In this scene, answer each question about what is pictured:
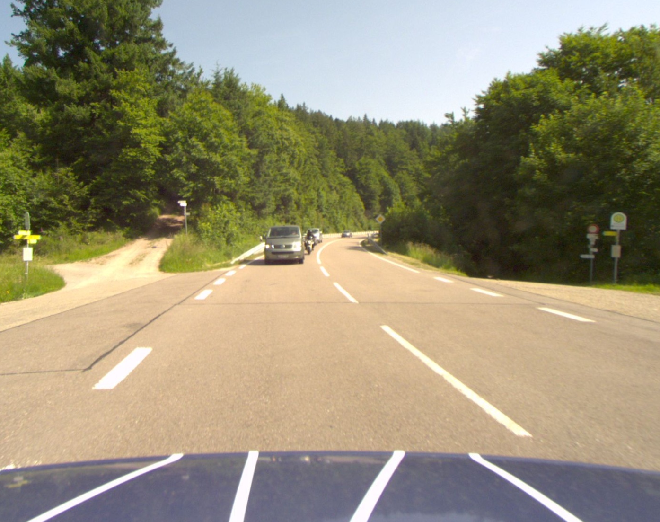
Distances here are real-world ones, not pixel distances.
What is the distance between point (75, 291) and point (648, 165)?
79.7ft

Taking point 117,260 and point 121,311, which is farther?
point 117,260

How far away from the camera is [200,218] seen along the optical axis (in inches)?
1257

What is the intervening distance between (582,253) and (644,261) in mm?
2406

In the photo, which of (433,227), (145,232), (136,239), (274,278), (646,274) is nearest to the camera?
(274,278)

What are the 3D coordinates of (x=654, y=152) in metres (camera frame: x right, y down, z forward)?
(12.91, -4.55, 20.24)

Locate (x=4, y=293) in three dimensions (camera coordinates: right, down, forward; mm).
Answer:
(-11139, 1141, 12970)

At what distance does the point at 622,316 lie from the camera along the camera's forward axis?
419 inches

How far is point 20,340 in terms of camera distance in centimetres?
669

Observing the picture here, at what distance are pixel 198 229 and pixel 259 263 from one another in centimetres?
801

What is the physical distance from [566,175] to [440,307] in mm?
15434

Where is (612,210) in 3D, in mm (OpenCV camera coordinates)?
(11732, -2243, 20954)

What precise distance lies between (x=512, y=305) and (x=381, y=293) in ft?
10.1

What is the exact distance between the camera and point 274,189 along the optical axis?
5172 centimetres

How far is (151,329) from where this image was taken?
288 inches

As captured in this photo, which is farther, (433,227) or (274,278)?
(433,227)

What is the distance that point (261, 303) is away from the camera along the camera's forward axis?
10219 mm

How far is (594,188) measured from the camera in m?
23.3

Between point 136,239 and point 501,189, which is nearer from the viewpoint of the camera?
point 136,239

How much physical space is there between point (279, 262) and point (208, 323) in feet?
51.7

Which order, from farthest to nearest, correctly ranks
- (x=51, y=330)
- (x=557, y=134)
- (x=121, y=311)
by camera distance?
(x=557, y=134) > (x=121, y=311) > (x=51, y=330)

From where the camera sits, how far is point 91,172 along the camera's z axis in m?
30.6

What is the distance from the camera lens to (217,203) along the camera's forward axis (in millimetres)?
33732
